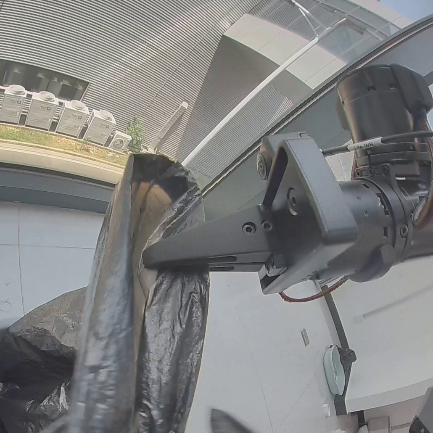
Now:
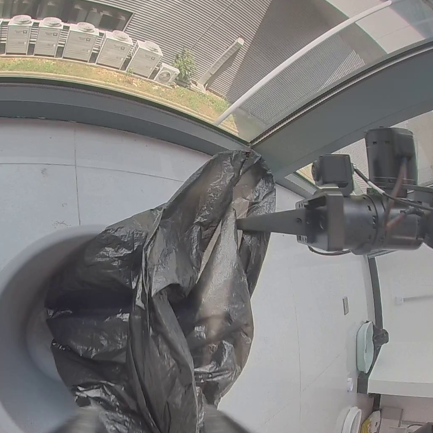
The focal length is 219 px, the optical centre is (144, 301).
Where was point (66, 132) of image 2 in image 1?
[10, 212]
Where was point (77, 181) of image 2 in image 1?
[20, 260]
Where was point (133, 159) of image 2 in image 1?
[73, 234]
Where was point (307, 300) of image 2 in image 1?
[263, 341]
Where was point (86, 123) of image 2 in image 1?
[29, 203]
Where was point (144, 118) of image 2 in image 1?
[82, 195]
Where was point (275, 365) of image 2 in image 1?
[240, 411]
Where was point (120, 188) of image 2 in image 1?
[61, 263]
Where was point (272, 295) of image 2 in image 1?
[224, 344]
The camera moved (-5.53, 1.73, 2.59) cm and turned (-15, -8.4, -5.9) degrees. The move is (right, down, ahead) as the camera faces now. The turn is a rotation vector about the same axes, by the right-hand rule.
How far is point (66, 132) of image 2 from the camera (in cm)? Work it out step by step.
In image 1: (10, 212)
Lens distortion: too large to triangulate
Depth ≈ 40.4 cm
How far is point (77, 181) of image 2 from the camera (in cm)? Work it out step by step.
In image 1: (20, 260)
Lens distortion: too large to triangulate
Depth ≈ 41.1 cm
